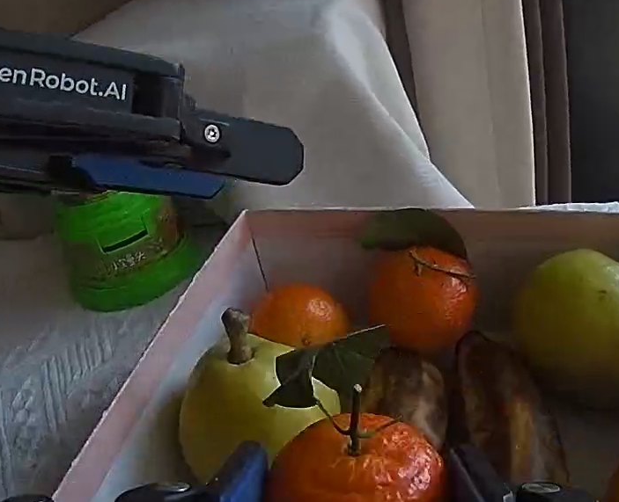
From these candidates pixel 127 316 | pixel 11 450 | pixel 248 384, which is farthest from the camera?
pixel 127 316

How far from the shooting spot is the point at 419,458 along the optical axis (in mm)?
118

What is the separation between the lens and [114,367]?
329 mm

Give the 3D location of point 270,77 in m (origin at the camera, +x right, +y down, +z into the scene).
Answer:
(-0.022, -0.094, 0.348)

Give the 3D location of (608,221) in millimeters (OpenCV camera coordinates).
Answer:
(118, -13, 241)

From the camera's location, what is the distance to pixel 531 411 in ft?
0.691

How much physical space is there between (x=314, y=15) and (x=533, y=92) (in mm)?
246

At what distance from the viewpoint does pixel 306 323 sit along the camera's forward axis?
258 millimetres

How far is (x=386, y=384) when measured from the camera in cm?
23.7

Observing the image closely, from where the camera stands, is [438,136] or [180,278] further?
[438,136]

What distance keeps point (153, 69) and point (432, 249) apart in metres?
0.156

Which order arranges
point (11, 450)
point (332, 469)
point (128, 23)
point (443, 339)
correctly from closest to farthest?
point (332, 469) → point (443, 339) → point (11, 450) → point (128, 23)

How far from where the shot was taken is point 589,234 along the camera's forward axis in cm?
24.6

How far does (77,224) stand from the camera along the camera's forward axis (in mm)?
358

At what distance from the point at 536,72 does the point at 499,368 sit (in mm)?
367

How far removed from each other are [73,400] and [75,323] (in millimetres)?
69

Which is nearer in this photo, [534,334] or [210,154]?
[210,154]

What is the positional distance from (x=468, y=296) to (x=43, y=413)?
0.217 meters

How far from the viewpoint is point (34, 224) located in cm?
46.6

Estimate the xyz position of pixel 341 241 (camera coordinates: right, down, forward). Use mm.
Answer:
(14, -4, 286)

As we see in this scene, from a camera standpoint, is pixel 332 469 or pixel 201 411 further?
pixel 201 411

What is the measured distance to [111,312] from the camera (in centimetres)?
37.1

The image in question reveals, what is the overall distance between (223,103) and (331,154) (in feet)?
0.213
